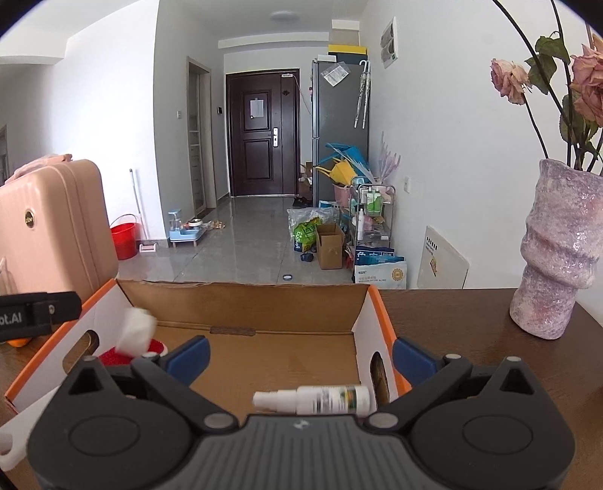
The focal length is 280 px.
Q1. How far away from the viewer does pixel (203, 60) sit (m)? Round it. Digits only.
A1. 2.8

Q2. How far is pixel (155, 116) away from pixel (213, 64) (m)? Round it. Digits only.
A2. 1.9

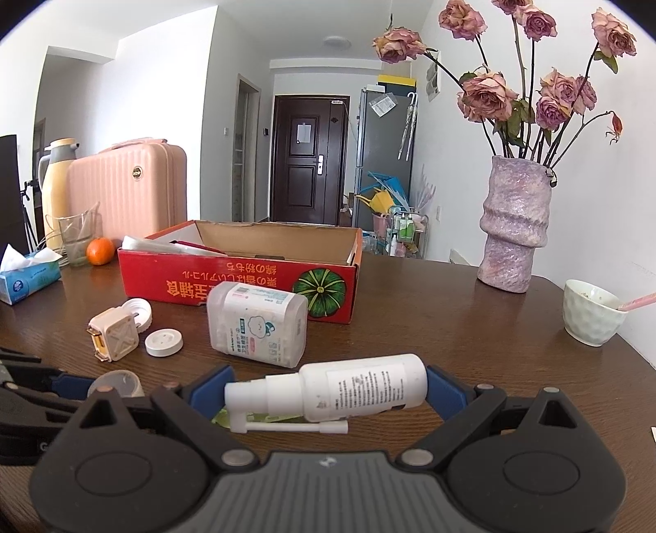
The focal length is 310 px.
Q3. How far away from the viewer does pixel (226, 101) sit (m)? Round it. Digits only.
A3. 2.7

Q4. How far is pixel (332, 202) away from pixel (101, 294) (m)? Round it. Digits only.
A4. 4.5

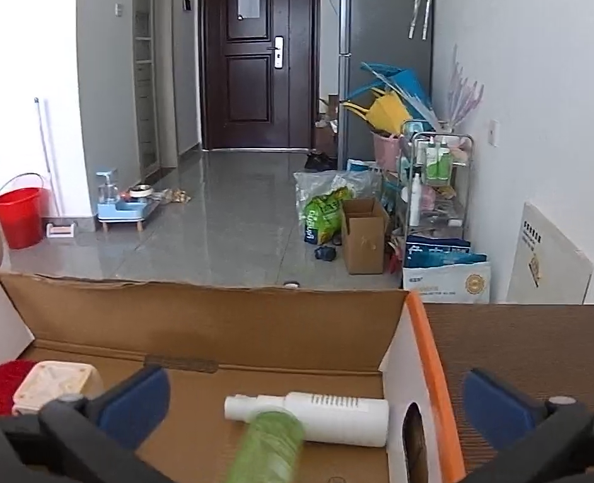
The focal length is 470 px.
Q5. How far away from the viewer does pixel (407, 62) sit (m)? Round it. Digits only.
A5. 2.6

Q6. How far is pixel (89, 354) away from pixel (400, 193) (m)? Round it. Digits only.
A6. 1.9

